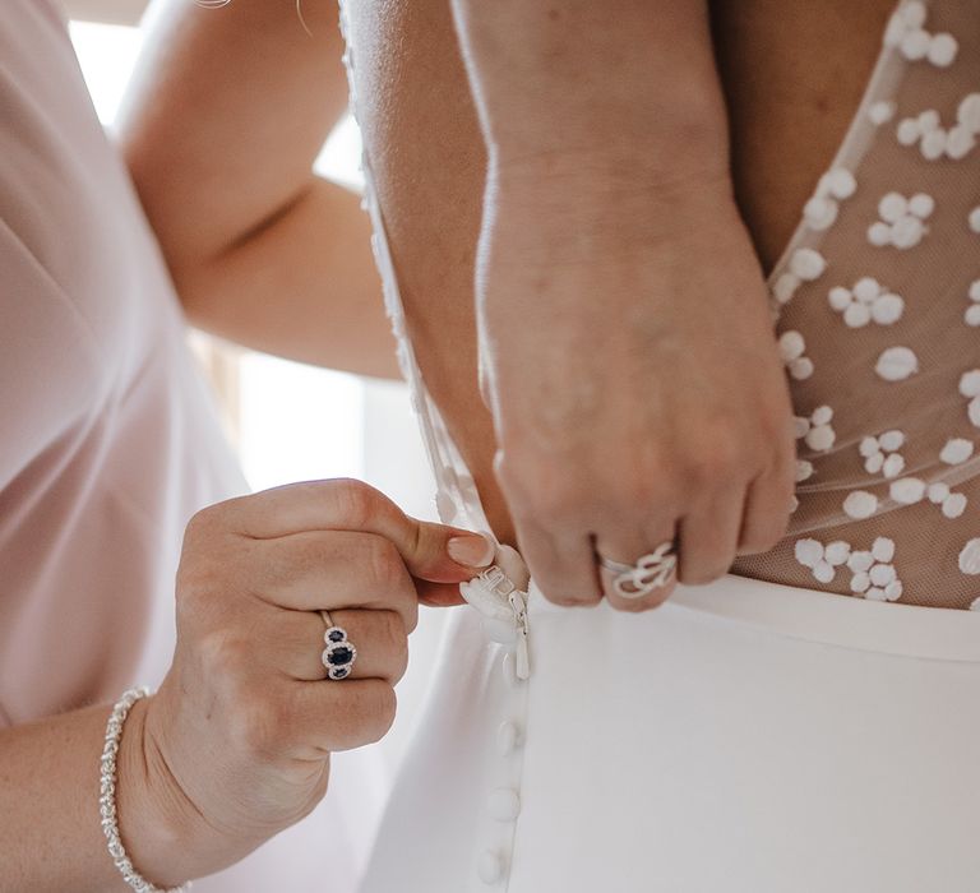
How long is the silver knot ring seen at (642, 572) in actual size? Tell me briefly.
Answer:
close to 1.7 cm
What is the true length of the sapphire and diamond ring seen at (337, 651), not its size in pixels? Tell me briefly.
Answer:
Estimated 2.0 cm.
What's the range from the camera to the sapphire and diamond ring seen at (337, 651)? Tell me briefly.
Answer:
The camera is 48.4 cm from the sapphire and diamond ring seen at (337, 651).
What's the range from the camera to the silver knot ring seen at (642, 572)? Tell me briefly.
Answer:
I'd estimate 40.4 cm.
